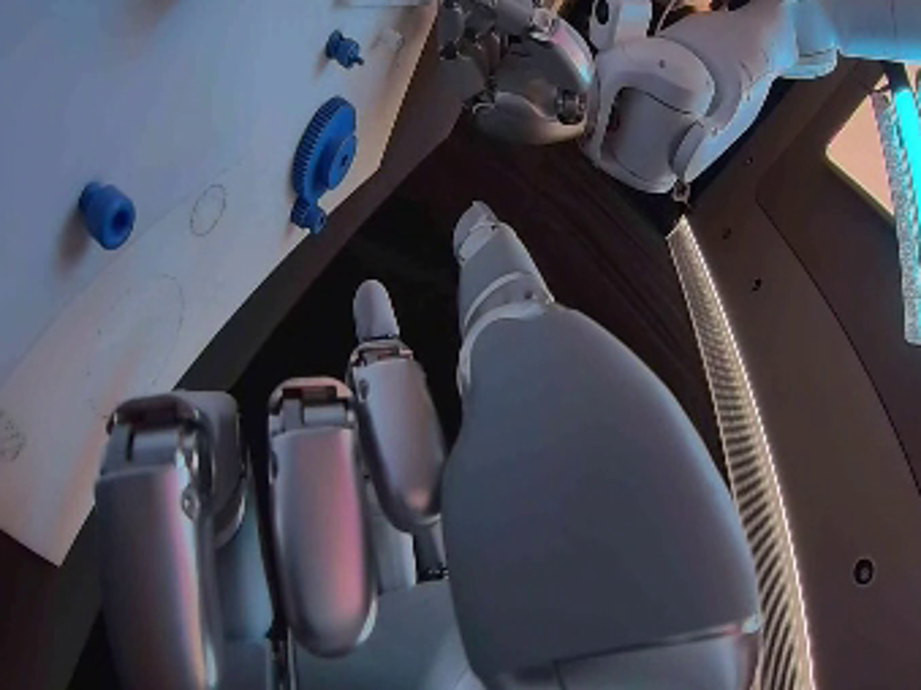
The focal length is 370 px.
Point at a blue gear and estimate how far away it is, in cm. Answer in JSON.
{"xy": [324, 156], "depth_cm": 21.0}
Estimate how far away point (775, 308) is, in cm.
155.9
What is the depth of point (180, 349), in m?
0.17
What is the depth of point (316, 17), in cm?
13.9
